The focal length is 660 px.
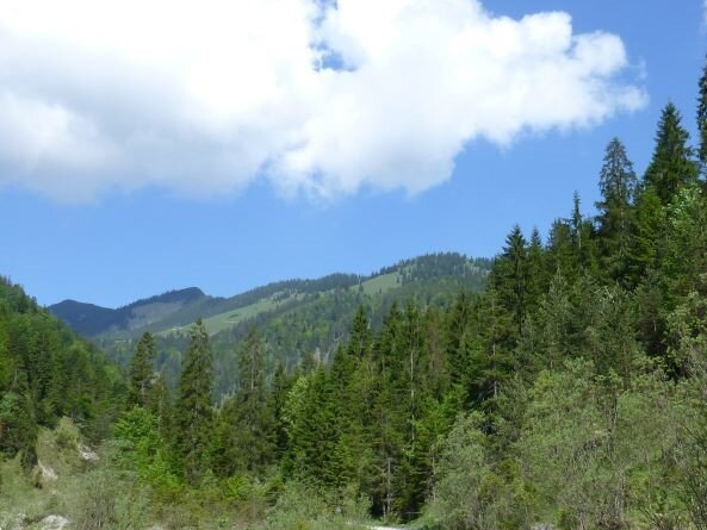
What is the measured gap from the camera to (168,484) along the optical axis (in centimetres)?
5464

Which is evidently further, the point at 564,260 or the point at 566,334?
the point at 564,260

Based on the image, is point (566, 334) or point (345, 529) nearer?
point (345, 529)

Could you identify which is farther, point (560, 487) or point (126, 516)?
point (560, 487)

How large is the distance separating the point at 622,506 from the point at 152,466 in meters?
55.5

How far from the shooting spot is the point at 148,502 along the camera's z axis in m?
39.9

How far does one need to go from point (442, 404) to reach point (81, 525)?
163 ft

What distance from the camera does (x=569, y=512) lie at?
27.7 meters

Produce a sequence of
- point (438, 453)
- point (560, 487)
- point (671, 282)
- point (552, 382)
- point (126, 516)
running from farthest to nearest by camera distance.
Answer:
1. point (438, 453)
2. point (671, 282)
3. point (552, 382)
4. point (560, 487)
5. point (126, 516)

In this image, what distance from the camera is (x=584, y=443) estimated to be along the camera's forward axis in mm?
26965

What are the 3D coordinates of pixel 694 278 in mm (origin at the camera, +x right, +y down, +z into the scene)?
(21734, 847, 42212)

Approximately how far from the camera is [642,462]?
2301 centimetres

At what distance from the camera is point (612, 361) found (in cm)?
4155

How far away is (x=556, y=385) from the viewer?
3540 cm

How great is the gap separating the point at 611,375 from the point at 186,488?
3225 cm

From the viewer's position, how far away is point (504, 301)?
245 ft

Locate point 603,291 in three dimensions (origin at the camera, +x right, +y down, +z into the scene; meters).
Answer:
(21.23, 2.24, 56.04)

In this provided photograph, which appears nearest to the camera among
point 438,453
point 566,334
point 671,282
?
point 671,282

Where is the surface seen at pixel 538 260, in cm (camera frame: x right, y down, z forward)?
(2225, -55, 7949)

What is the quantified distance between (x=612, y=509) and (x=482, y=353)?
42.0 meters

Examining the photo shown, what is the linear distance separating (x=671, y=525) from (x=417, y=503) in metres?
58.9

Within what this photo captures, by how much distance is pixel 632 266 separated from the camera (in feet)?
208

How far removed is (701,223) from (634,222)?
76.3ft
